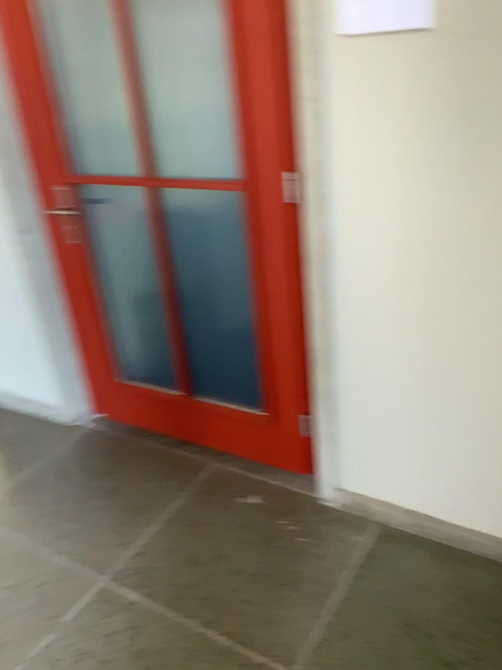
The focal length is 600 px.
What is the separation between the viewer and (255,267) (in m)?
1.95

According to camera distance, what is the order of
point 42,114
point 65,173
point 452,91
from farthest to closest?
point 65,173, point 42,114, point 452,91

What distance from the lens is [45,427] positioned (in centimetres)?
274

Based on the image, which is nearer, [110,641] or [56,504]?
[110,641]

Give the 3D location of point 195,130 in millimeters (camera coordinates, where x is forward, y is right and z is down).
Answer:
(1868, -170, -631)

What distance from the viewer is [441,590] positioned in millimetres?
1774

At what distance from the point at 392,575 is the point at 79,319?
60.5 inches

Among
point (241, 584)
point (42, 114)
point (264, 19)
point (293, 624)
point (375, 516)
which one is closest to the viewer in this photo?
point (264, 19)

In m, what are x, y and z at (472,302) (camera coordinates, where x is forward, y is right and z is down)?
(1.58, 0.58, -0.09)

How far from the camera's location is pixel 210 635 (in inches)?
67.7

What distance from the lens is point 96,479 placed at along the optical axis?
2.39 meters

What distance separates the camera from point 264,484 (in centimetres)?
227

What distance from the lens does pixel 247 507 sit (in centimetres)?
217

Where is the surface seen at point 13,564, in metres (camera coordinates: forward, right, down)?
(2.03, -0.80, 0.77)

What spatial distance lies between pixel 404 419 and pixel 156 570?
926mm

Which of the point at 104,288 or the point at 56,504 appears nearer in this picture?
the point at 56,504

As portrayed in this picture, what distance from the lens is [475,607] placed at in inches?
67.3

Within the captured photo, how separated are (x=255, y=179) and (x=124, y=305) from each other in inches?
32.1

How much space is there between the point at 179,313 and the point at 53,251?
572 millimetres

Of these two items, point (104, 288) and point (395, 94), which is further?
point (104, 288)

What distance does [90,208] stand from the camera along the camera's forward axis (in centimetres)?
271

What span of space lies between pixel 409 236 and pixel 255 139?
21.1 inches

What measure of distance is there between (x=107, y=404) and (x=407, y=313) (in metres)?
1.47
